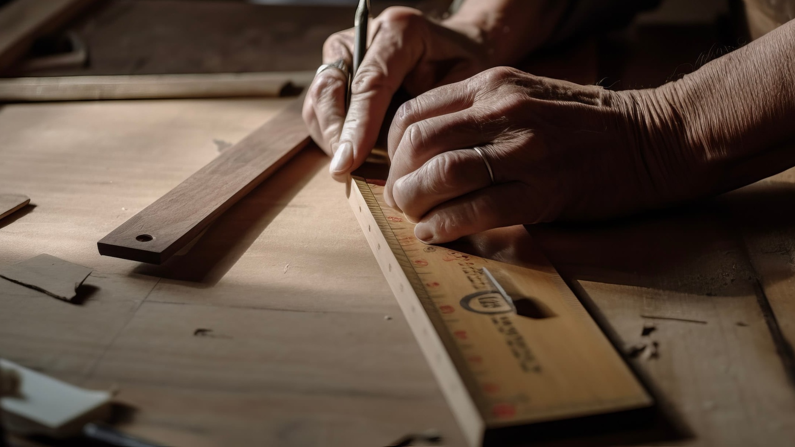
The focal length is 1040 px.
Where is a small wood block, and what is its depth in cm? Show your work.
Pixel: (207, 192)
Edge pixels: (116, 256), (303, 124)
Apparent size = √((303 - 116)² + (256 - 124)²) = 229 px
Real size ≈ 15.0 cm
Distance = focal length · real size / apparent size = 1040 · 15.0 / 229 = 68.1 cm
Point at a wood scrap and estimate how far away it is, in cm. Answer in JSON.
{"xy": [143, 88], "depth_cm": 89.5}
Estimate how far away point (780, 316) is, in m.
0.570
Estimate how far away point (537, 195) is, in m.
0.645
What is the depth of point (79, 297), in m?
0.585
